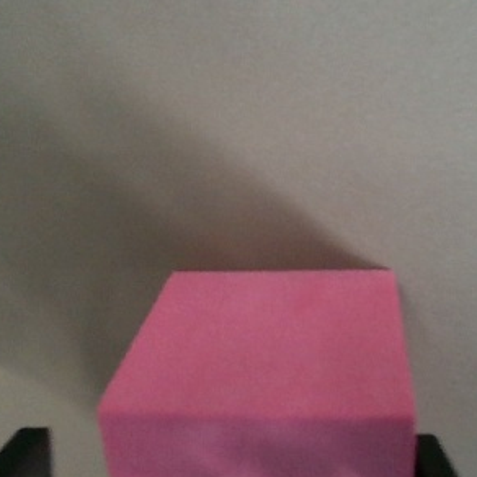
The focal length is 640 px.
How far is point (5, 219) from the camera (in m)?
0.168
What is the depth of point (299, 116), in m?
0.150
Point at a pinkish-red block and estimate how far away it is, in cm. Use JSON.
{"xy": [257, 409], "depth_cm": 11.5}
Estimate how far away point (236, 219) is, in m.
0.162
